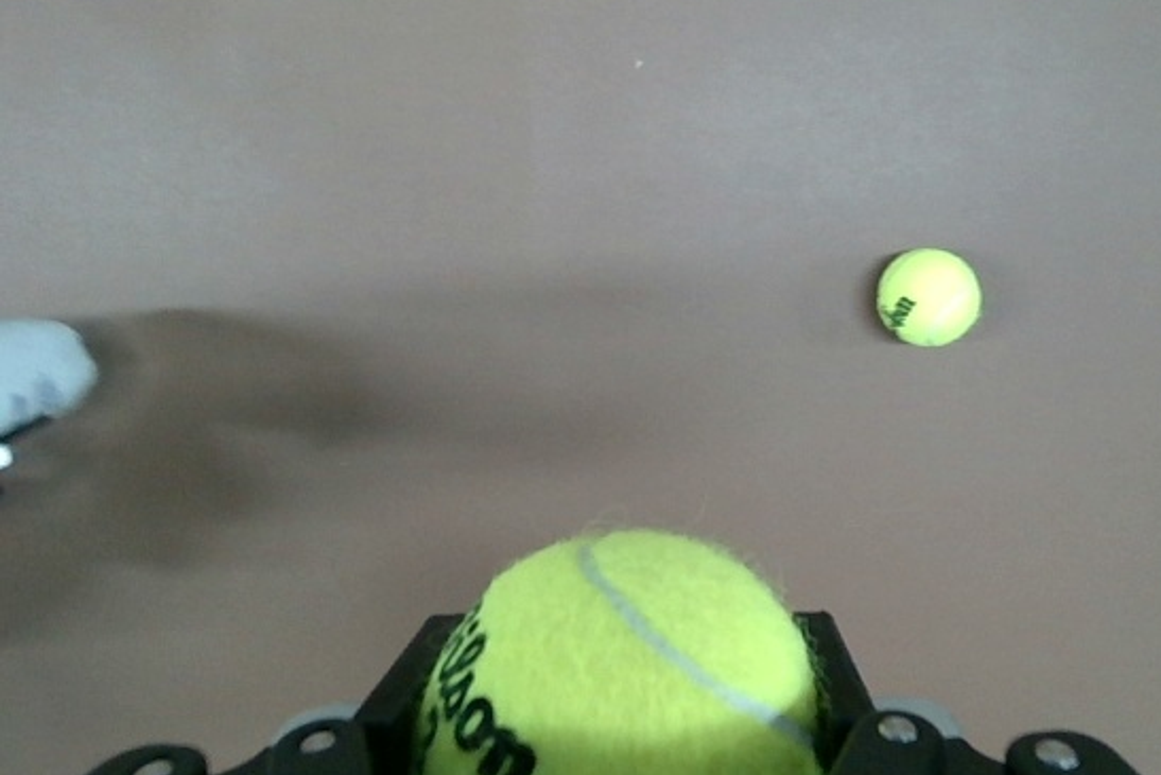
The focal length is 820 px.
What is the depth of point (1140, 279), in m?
0.597
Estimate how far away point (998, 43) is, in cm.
56.9
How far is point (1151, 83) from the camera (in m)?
0.572
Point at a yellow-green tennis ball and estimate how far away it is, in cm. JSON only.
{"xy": [620, 701], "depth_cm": 10.9}
